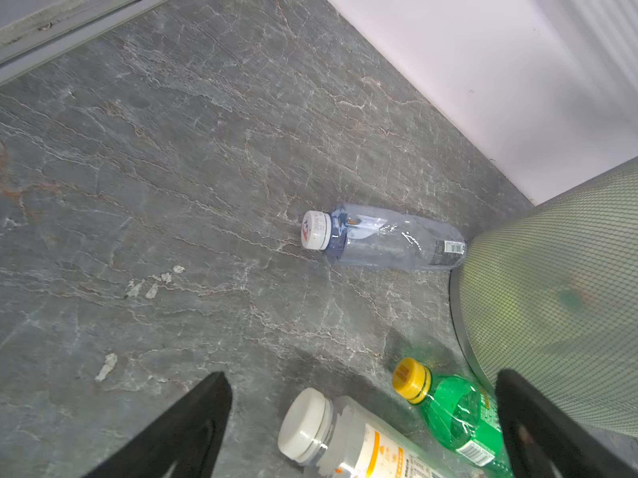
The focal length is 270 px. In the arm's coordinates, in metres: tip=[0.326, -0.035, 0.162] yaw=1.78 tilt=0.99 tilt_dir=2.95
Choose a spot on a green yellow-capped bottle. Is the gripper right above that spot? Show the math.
Green yellow-capped bottle: at (457, 405)
Where the gripper would land: (258, 376)
Offset right in the image ~ 0.156 m
Offset up in the image ~ -0.024 m
Image right, in the arm's axes = (cos(yaw), sin(yaw)) = (cos(1.78), sin(1.78)) = (-0.208, 0.978)
Image up, in the arm's axes = (-sin(yaw), cos(yaw)) = (-0.978, -0.208)
Move = offset right * image right + offset up * image up = 0.156 * (-0.208, 0.978) + (-0.024) * (-0.978, -0.208) = (-0.009, 0.158) m
Target = tip + move = (0.326, -0.035) + (-0.009, 0.158) = (0.317, 0.123) m
Length of the move = sqrt((-0.009)**2 + 0.158**2) = 0.158 m
Lined up (within 0.02 m)? 0.158 >= 0.02, so no
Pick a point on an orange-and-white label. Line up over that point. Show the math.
Orange-and-white label: at (385, 460)
Where the gripper would land: (258, 376)
Offset right in the image ~ 0.078 m
Offset up in the image ~ -0.049 m
Image right, in the arm's axes = (cos(yaw), sin(yaw)) = (cos(1.78), sin(1.78)) = (-0.208, 0.978)
Image up, in the arm's axes = (-sin(yaw), cos(yaw)) = (-0.978, -0.208)
Move = offset right * image right + offset up * image up = 0.078 * (-0.208, 0.978) + (-0.049) * (-0.978, -0.208) = (0.032, 0.086) m
Target = tip + move = (0.326, -0.035) + (0.032, 0.086) = (0.358, 0.051) m
Length of the move = sqrt(0.032**2 + 0.086**2) = 0.092 m
Already lined up (within 0.02 m)? 0.092 >= 0.02, so no
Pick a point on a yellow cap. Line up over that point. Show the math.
Yellow cap: at (412, 377)
Where the gripper would land: (258, 376)
Offset right in the image ~ 0.116 m
Offset up in the image ~ -0.003 m
Image right, in the arm's axes = (cos(yaw), sin(yaw)) = (cos(1.78), sin(1.78)) = (-0.208, 0.978)
Image up, in the arm's axes = (-sin(yaw), cos(yaw)) = (-0.978, -0.208)
Move = offset right * image right + offset up * image up = 0.116 * (-0.208, 0.978) + (-0.003) * (-0.978, -0.208) = (-0.021, 0.114) m
Target = tip + move = (0.326, -0.035) + (-0.021, 0.114) = (0.305, 0.079) m
Length of the move = sqrt((-0.021)**2 + 0.114**2) = 0.116 m
Already lined up (within 0.02 m)? 0.116 >= 0.02, so no
